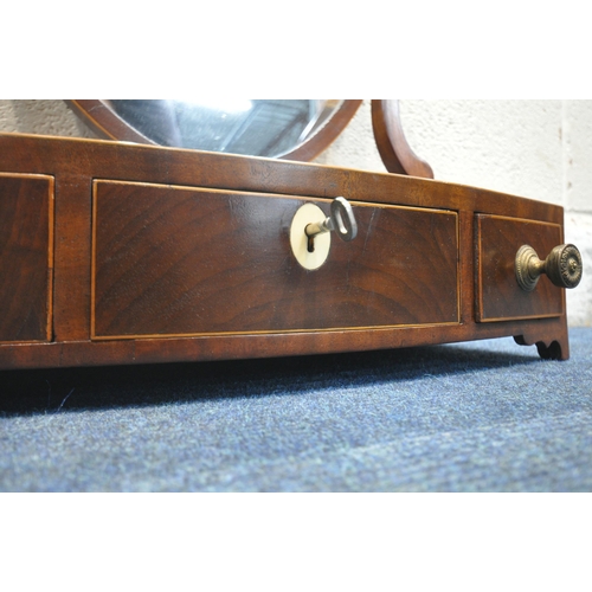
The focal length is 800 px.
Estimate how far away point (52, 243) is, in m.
0.391
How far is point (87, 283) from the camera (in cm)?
39.6
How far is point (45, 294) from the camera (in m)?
0.390
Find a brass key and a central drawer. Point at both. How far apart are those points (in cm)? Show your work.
Brass key: pixel (334, 223), depth ≈ 42.0 cm
Central drawer: pixel (258, 265), depth ≈ 43.1 cm
Offset in the image plane ≈ 4.6 cm
Depth offset = 43.1 − 42.0 = 1.1 cm
Distance = √(offset in the image plane² + depth offset²) = √(4.6² + 1.1²) = 4.7 cm
